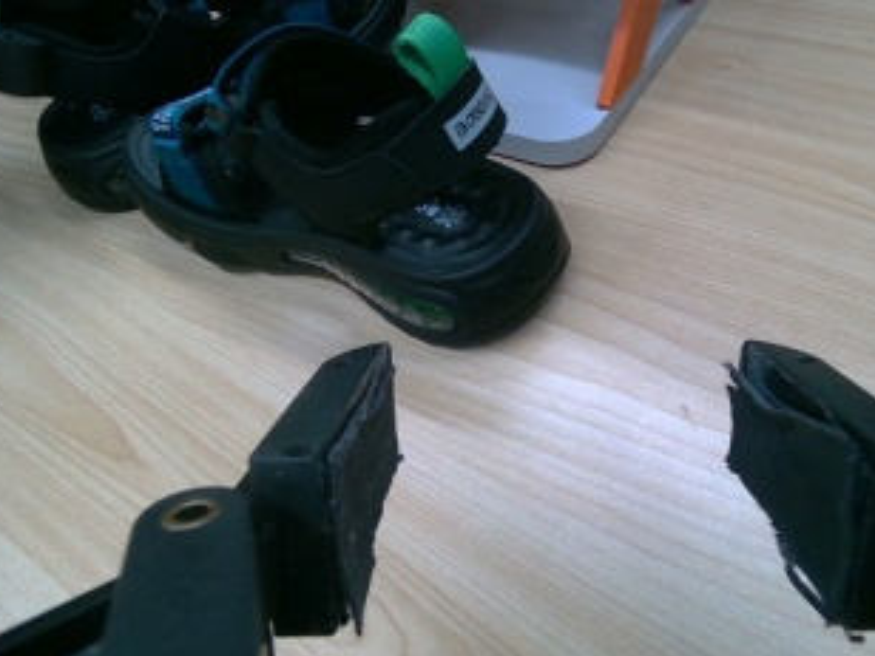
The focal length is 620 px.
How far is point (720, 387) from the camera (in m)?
0.201
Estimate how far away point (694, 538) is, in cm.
17.3
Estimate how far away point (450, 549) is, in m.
0.178
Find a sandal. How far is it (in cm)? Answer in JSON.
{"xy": [316, 171], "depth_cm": 18.8}
